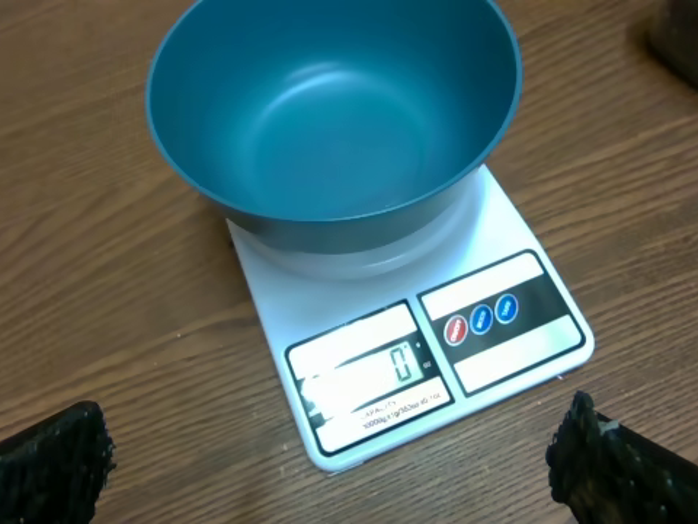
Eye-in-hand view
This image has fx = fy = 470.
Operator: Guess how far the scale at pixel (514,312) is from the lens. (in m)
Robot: 0.239 m
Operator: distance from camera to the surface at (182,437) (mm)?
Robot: 238 mm
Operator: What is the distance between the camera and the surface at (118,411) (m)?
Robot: 0.246 m
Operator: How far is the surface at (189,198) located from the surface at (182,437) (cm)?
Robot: 14.9 cm
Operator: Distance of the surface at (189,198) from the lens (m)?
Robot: 0.307 m
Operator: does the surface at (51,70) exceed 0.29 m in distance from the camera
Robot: Yes
